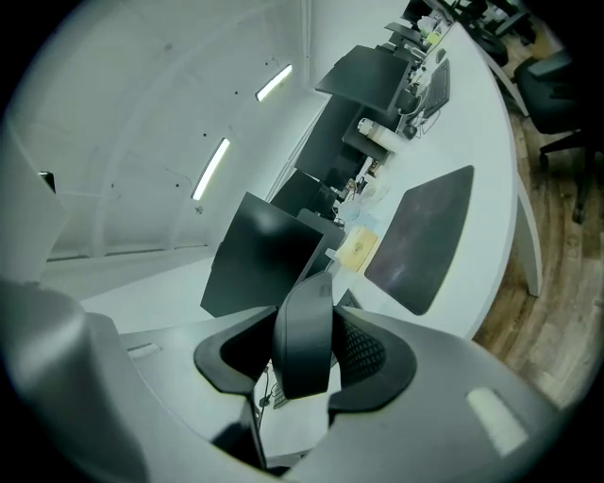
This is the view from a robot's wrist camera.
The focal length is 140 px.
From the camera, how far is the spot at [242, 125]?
2.62 m
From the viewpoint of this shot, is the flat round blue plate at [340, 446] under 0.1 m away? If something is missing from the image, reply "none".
none
